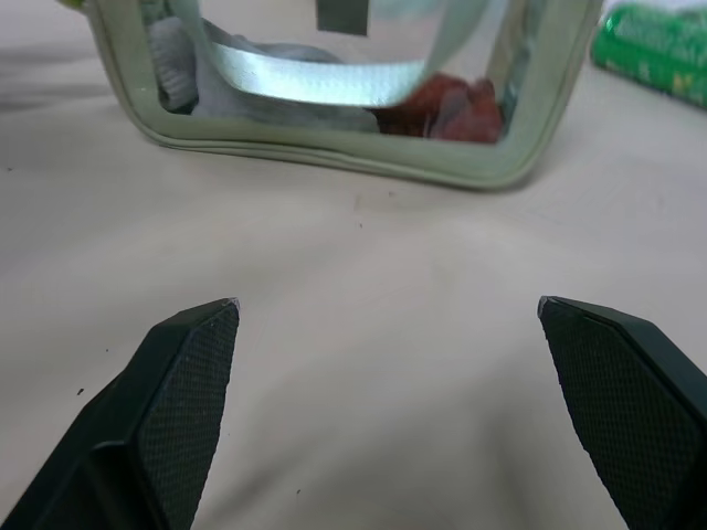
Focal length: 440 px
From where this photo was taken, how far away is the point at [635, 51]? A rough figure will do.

Maybe 390 millimeters.

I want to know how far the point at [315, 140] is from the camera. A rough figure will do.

I'd estimate 250 millimeters.

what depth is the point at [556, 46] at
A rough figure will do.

Approximately 200 millimeters.

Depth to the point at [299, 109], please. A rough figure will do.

Roughly 238 millimeters.

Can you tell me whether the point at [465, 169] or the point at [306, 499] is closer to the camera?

Looks like the point at [306, 499].

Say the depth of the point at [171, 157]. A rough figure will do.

I'd say 267 millimeters.

